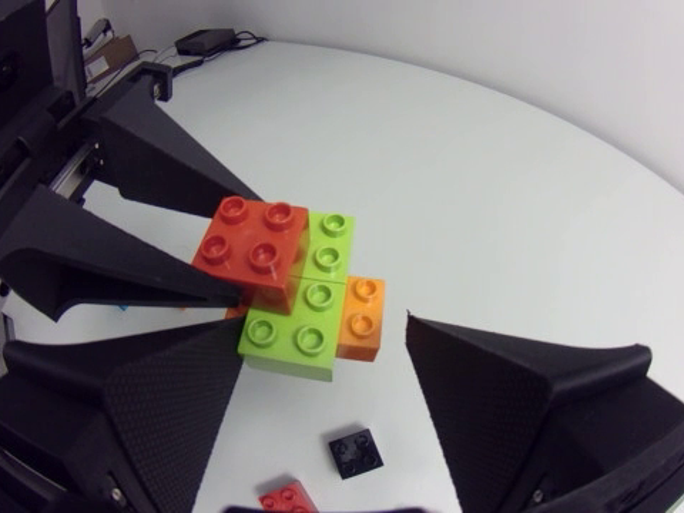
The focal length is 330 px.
the point at (x=208, y=338) depth: 84 mm
the loose red brick at pixel (x=288, y=495) / the point at (x=335, y=462) distance: 43 mm
3D distance between the point at (x=278, y=141) and the point at (x=208, y=338): 413 mm
the loose red brick at pixel (x=288, y=495) depth (from camera): 183 mm
farthest of the point at (x=566, y=220) and the point at (x=304, y=478): the point at (x=566, y=220)
the point at (x=297, y=441) depth from viewpoint: 224 mm
